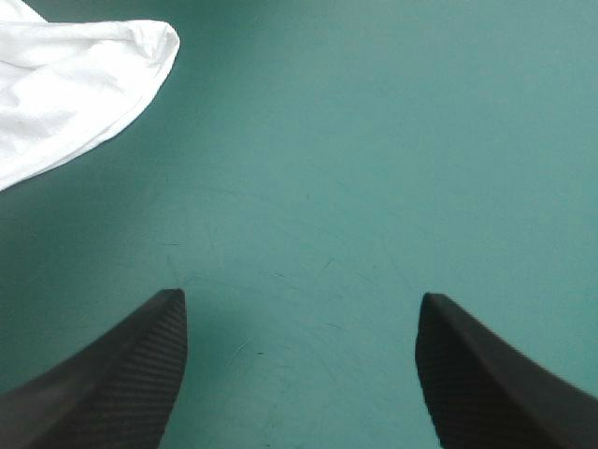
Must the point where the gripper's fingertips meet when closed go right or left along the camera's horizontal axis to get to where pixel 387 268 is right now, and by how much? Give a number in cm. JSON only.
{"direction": "right", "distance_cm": 6.9}

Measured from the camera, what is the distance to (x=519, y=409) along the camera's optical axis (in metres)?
0.072

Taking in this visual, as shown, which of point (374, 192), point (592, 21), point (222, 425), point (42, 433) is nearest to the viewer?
point (42, 433)

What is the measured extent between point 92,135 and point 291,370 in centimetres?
21.8

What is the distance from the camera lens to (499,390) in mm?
78

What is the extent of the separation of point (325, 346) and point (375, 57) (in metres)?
0.247

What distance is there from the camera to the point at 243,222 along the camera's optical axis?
1.132ft

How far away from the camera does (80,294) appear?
0.309m

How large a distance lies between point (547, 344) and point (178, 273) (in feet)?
0.977

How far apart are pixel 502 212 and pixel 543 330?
10.0 centimetres

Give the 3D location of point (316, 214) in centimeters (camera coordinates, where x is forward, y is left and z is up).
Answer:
(36.0, -1.4, -0.9)

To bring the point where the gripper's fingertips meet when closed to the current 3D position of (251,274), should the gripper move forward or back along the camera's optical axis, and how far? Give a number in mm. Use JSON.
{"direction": "forward", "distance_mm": 215}

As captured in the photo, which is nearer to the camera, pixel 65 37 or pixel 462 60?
pixel 65 37

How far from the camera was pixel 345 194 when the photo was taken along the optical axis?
0.369 meters

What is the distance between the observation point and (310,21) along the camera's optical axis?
0.400 metres

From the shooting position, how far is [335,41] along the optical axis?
401mm

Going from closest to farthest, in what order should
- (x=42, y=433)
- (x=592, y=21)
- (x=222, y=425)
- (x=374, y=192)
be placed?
(x=42, y=433), (x=222, y=425), (x=374, y=192), (x=592, y=21)

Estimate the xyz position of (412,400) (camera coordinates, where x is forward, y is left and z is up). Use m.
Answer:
(0.343, -0.085, -0.146)

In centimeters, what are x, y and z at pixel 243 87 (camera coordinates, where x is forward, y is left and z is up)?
(37.1, 4.4, 9.2)

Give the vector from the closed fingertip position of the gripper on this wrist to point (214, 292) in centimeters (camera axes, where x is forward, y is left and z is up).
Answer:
(20.6, 6.1, -3.2)

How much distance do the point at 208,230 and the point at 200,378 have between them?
0.101 m

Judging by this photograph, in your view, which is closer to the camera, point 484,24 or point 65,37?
point 65,37

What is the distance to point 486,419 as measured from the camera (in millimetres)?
83

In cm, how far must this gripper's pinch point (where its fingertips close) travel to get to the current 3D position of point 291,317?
22.1

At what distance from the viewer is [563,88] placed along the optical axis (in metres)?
0.444

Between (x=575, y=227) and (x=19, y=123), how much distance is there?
44.8 cm

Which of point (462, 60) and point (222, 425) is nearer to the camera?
point (222, 425)
